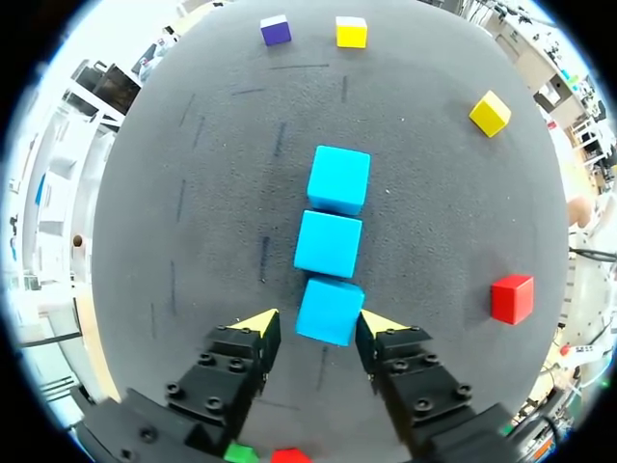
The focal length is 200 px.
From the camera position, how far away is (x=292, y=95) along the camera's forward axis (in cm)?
14.2

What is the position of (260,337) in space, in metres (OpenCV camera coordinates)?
(-0.025, 0.045, 0.079)

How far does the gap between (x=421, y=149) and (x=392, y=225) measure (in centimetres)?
6.6

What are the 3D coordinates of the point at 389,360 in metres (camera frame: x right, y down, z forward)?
(0.027, 0.047, 0.063)

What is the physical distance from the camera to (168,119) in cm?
15.3

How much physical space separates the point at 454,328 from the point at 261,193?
17.5cm

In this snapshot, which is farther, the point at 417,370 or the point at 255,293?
the point at 255,293

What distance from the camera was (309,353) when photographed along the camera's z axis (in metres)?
0.124

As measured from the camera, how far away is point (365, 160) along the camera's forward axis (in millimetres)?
103

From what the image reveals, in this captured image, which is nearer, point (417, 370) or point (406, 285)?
point (417, 370)

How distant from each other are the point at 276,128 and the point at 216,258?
0.107 metres

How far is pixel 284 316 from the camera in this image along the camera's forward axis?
127 mm

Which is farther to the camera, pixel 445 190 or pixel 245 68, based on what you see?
pixel 245 68

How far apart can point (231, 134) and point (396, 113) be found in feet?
0.447

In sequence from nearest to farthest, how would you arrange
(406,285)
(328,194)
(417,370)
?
(417,370) < (328,194) < (406,285)

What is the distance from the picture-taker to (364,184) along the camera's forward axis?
10.1 centimetres

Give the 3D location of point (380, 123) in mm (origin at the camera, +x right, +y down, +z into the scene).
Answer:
(48, -86, 134)

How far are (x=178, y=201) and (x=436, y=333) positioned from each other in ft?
0.749

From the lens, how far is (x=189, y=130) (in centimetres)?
14.8

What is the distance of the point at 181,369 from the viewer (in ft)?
0.421

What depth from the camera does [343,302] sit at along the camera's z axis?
9.5 cm

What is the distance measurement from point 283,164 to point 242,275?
83 millimetres

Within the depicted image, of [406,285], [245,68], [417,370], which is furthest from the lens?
[245,68]
